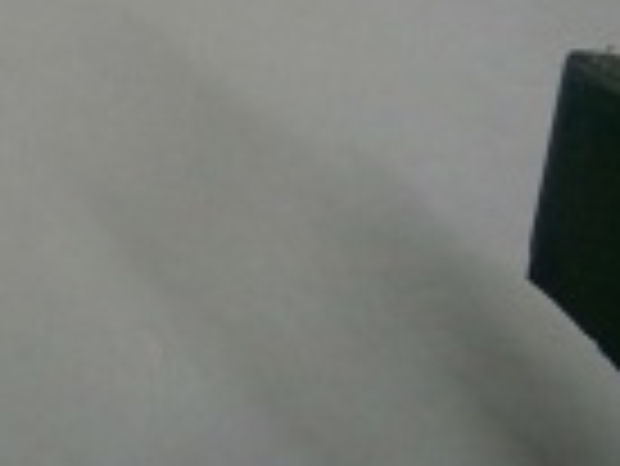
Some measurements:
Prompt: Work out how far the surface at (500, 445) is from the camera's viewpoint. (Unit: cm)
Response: 12.9 centimeters

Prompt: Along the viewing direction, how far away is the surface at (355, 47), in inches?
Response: 5.8 inches

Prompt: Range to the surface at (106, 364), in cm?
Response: 13.8 centimeters

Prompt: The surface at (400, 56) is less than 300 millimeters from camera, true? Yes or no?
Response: yes

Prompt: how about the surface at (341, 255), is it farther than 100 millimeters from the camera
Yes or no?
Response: yes

